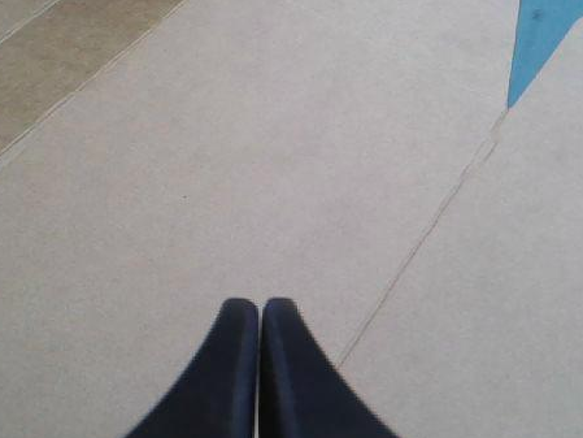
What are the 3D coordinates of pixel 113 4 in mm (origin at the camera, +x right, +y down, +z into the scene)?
(-112, -135, 392)

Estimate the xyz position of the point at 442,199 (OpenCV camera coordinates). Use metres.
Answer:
(0.070, -0.009, 0.303)

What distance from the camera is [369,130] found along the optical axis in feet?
1.077

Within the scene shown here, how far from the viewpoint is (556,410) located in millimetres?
249

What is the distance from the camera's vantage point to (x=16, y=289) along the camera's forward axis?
0.280m

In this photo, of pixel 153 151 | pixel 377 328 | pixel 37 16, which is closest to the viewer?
pixel 377 328

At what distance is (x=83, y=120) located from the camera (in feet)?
1.103

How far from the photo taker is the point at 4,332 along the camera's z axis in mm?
269

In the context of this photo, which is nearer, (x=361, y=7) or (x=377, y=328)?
(x=377, y=328)

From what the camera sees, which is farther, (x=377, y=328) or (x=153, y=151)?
(x=153, y=151)

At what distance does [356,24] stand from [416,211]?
0.446ft

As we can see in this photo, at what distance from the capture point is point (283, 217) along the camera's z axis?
29.9 centimetres

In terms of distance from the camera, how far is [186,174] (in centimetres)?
31.4

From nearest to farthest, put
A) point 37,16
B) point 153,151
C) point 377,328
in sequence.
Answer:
point 377,328
point 153,151
point 37,16

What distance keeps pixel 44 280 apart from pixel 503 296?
19.6 centimetres

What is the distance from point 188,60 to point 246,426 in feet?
1.012

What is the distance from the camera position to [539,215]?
0.975 ft

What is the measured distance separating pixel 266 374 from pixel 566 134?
273mm

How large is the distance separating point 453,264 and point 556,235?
48 millimetres

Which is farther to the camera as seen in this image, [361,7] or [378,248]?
[361,7]

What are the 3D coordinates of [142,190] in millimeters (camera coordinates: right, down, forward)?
(-73, -14, 308)

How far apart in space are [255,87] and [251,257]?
10.8 cm

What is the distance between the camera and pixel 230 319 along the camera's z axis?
108 mm
